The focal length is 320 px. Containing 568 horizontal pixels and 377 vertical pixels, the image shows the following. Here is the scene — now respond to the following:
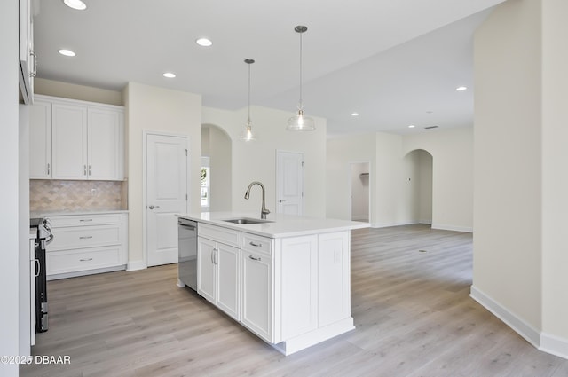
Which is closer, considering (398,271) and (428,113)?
(398,271)

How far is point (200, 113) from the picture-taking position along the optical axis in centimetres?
521

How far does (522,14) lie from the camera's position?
2650 millimetres

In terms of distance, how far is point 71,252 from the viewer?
416 centimetres

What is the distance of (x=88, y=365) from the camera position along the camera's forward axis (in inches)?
84.4

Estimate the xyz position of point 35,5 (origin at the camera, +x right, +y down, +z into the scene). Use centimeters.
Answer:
(-192, -141, 244)

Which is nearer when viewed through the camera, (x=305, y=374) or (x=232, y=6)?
(x=305, y=374)

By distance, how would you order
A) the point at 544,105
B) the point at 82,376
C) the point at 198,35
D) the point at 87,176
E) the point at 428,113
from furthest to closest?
the point at 428,113 > the point at 87,176 > the point at 198,35 > the point at 544,105 > the point at 82,376

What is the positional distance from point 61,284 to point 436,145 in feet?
30.1

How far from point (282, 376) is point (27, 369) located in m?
1.70

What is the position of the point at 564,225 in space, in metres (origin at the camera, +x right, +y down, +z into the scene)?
(2.04, 0.27, 2.29)

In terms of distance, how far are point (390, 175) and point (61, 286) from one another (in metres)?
8.43

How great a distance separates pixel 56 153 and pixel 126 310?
2525 millimetres

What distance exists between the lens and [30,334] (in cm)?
219

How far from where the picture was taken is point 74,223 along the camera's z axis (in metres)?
4.16

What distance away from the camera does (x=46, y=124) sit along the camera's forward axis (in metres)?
4.15

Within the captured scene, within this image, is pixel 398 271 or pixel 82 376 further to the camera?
pixel 398 271

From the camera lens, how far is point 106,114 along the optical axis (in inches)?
181

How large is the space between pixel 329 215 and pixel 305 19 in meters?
8.30

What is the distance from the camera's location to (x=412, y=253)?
575 centimetres

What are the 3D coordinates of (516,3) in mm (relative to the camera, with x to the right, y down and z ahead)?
(2011, -1607, 2738)

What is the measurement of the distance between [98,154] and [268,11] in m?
3.28

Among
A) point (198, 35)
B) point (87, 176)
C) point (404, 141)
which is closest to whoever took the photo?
point (198, 35)
